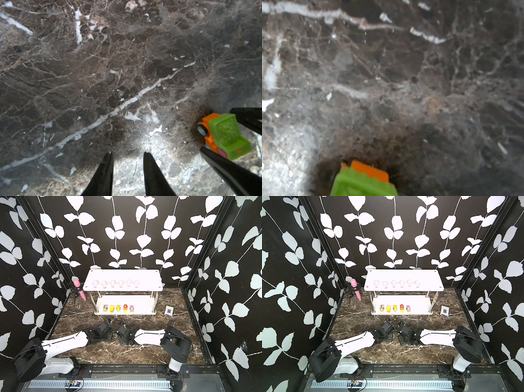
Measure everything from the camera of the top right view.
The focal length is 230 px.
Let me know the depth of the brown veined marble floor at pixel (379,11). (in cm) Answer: 11.0 cm
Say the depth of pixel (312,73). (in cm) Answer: 10.8 cm
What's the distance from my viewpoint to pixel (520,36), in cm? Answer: 11.8 cm
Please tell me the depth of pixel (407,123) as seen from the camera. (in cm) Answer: 11.5 cm
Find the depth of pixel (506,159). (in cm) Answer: 12.1 cm
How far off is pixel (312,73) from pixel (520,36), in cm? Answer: 10.1 cm
